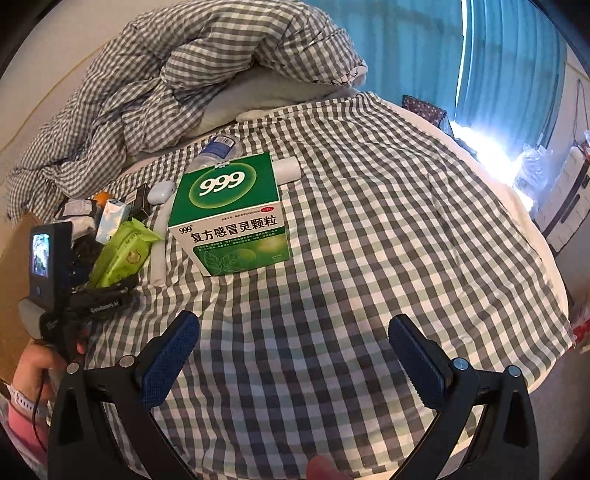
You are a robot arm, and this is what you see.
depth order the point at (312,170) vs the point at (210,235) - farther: the point at (312,170)
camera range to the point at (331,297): 19 cm
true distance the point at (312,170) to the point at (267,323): 21 cm
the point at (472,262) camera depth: 17 cm
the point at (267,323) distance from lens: 18 cm
